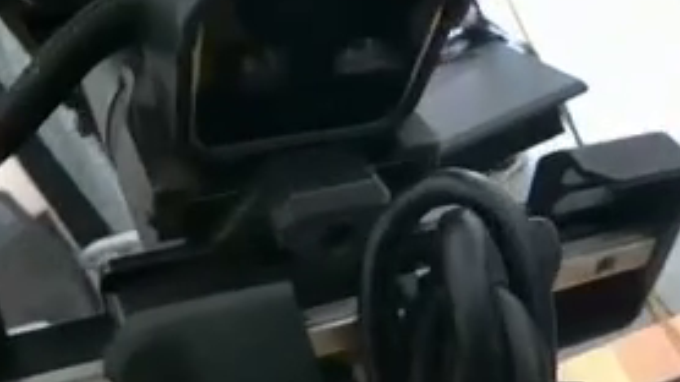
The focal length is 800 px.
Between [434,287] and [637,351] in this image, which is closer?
[434,287]

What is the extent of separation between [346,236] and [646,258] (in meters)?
0.082

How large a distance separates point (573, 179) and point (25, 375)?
0.119 meters

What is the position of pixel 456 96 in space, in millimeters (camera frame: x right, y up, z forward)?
(176, 138, 1195)

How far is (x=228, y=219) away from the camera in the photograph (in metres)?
0.158

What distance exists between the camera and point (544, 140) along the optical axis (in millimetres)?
1025

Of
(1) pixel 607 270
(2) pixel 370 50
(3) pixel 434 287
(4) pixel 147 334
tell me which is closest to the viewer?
(3) pixel 434 287

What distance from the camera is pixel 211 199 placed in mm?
159

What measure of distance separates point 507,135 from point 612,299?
0.834 metres

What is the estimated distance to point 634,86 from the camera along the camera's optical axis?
4.135m

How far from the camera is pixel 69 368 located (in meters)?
0.147

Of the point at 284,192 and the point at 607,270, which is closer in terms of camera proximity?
the point at 284,192

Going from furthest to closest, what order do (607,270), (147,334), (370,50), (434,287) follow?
(607,270)
(370,50)
(147,334)
(434,287)

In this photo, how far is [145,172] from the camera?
0.533 feet

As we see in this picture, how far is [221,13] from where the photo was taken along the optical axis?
0.131 metres

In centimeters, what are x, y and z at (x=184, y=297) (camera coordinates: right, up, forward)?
(-2.8, -2.0, 14.8)

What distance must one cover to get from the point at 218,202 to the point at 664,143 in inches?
4.03

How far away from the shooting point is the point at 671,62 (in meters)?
4.211

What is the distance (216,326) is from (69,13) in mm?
93

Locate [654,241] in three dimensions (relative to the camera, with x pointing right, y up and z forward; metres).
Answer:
(0.076, -0.012, 0.184)

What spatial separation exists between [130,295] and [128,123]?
41 mm

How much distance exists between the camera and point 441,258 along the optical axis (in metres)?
0.097

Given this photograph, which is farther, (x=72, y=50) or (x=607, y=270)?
(x=607, y=270)
